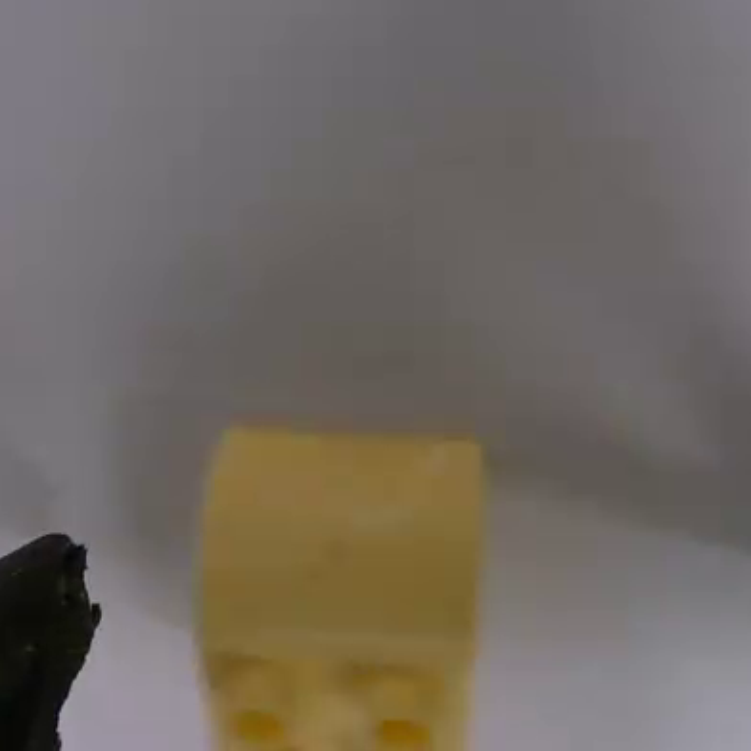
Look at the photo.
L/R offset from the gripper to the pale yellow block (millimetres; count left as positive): 13
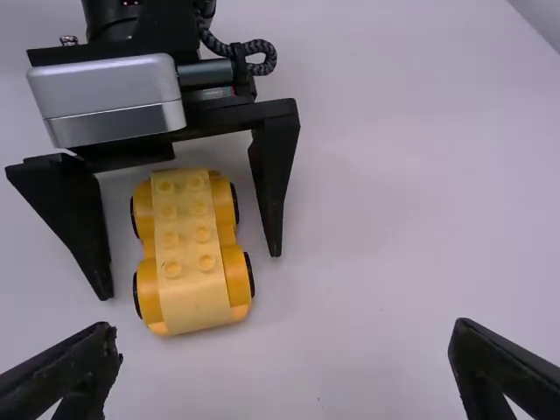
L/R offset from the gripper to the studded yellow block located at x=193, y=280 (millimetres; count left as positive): 43
